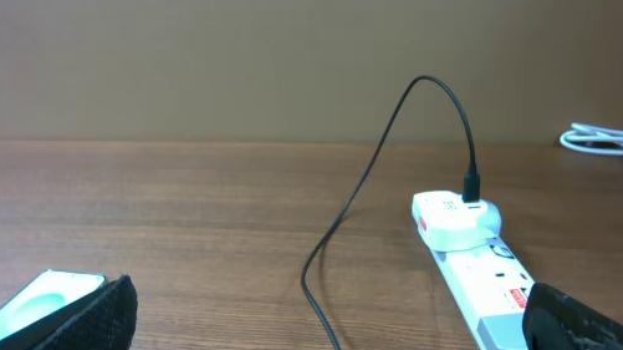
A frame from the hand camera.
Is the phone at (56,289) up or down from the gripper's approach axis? down
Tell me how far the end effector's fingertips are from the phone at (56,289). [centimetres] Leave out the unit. 36.2
